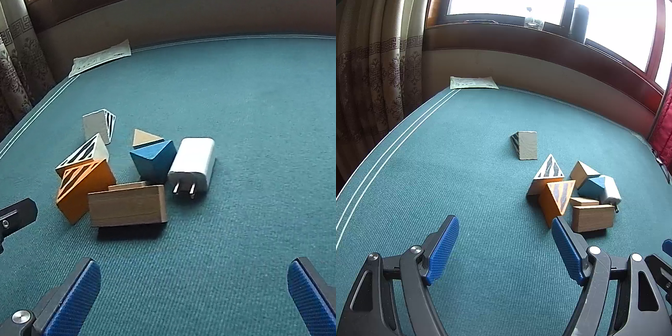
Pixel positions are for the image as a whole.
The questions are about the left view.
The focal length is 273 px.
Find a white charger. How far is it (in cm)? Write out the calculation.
Location: (194, 163)
Edges: (172, 162), (212, 171)
Size in the image = sqrt((212 - 172)^2 + (171 - 162)^2) = 41 px
Physical size: about 3.2 cm
Depth = focal length * physical size / size in the image = 273 * 3.2 / 41 = 21.3 cm
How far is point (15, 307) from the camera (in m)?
0.17
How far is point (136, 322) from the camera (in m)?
0.15
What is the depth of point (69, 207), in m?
0.21
